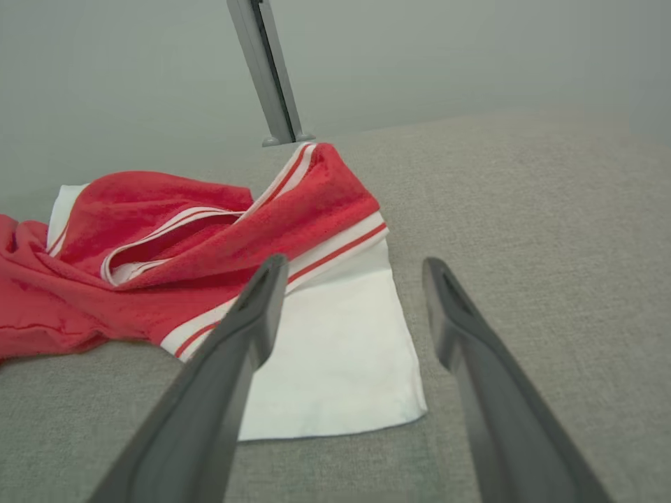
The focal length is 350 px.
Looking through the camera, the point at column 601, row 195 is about 24 centimetres away.
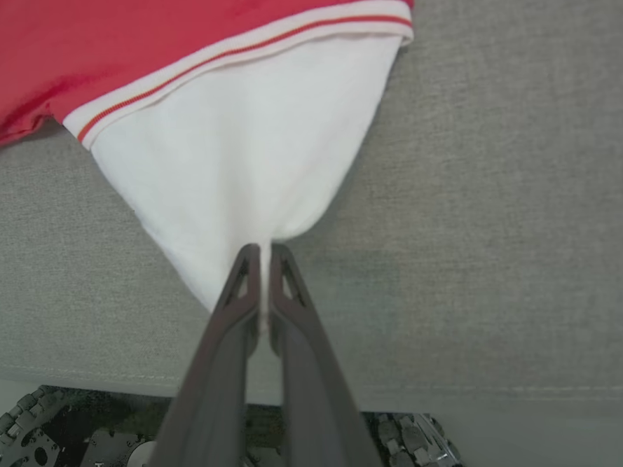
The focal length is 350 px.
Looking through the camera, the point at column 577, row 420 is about 15 centimetres away.
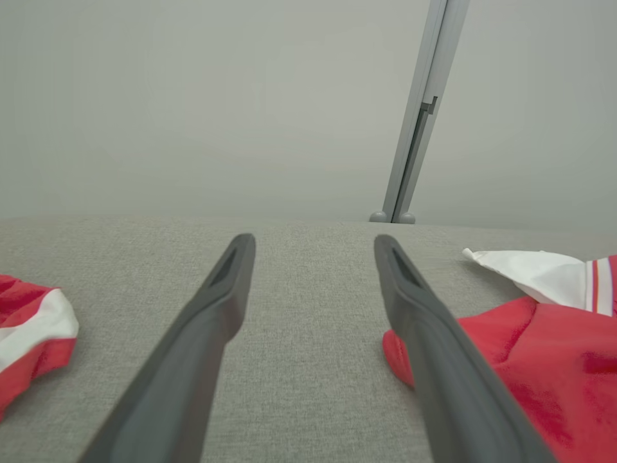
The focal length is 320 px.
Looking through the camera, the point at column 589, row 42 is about 55 centimetres away.
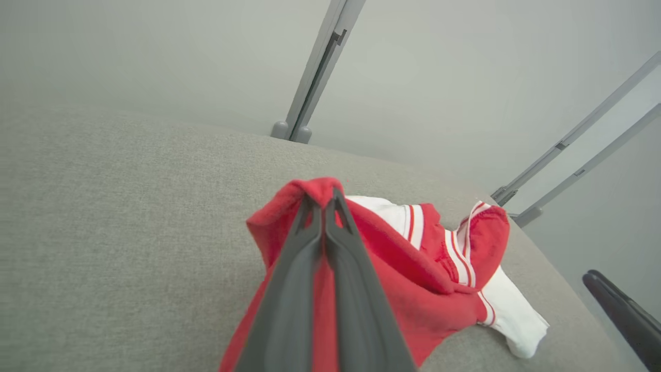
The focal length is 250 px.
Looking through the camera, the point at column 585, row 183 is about 93 centimetres away.
